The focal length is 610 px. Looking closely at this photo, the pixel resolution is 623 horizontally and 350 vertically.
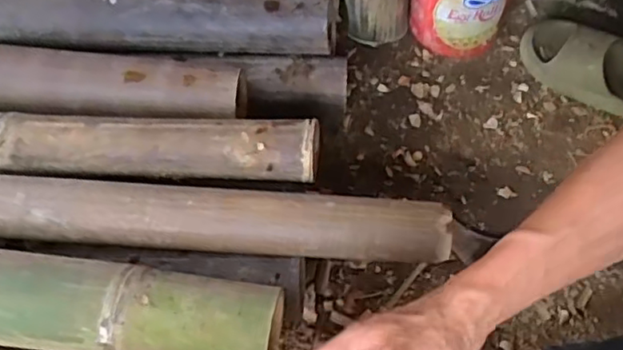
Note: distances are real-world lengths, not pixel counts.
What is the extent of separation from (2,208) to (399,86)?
0.460 metres

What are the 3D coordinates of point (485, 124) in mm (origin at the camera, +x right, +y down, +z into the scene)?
(222, -64, 752)

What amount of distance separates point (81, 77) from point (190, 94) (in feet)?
0.366

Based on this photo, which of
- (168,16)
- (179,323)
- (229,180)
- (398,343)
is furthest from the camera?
(168,16)

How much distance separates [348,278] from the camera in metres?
0.655

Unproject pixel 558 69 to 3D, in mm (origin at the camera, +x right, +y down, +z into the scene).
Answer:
(317, -135, 744)

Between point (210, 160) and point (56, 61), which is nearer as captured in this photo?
point (210, 160)

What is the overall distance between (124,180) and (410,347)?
352 mm

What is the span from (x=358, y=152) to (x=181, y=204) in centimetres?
25.3

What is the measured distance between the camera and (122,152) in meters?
0.599

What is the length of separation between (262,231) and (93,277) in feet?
0.461

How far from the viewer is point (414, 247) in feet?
1.816

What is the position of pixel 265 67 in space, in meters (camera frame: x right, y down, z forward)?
(-0.052, -0.125, 0.716)

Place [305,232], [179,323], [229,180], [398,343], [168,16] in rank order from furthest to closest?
[168,16], [229,180], [305,232], [179,323], [398,343]

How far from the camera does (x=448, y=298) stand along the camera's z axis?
393 mm

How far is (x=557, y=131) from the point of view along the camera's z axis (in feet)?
2.390

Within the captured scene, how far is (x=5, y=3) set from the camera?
27.76 inches

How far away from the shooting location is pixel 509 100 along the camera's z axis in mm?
771

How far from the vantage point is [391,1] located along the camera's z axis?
76.6 centimetres

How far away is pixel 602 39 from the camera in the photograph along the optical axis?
28.97 inches

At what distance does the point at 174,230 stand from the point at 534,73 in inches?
19.66

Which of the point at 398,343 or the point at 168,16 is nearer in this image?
the point at 398,343

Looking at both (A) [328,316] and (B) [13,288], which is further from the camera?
(A) [328,316]
